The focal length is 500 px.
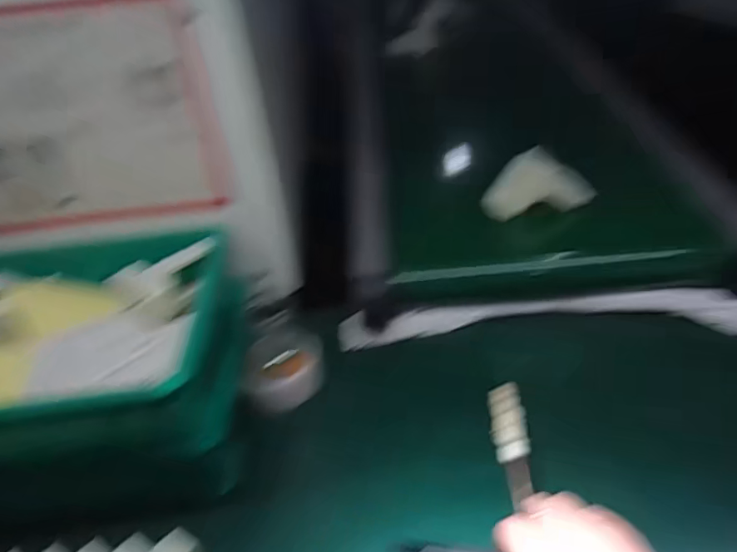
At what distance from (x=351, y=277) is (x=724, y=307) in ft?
1.41

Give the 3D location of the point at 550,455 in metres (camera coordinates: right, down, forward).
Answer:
(0.190, 0.189, 0.524)

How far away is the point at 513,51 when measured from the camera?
3.710 ft

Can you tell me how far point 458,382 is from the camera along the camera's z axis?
1.793ft

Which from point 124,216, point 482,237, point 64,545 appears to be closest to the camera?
point 64,545

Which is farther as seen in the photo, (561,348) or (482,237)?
(482,237)

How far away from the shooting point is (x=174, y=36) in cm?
48.7

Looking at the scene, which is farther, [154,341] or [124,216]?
[124,216]

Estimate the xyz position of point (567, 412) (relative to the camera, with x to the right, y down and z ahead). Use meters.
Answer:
(0.211, 0.145, 0.529)

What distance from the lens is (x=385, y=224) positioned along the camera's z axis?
0.66 meters

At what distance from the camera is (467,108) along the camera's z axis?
1157 mm

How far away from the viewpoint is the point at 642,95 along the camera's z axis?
3.439ft

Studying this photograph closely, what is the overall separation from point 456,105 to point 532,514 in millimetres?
974

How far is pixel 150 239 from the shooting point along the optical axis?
2.336 feet

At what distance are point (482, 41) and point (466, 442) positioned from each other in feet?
3.11

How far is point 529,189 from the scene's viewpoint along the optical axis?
0.63 m

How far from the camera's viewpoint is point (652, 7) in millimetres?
1018

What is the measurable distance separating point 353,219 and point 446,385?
247mm

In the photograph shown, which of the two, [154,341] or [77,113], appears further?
[77,113]

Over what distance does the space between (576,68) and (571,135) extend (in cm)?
14.3

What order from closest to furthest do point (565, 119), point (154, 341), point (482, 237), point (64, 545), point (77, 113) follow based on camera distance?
point (64, 545)
point (154, 341)
point (77, 113)
point (482, 237)
point (565, 119)

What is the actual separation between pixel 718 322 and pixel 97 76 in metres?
0.78

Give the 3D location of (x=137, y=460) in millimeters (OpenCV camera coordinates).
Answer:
(-192, 153, 416)
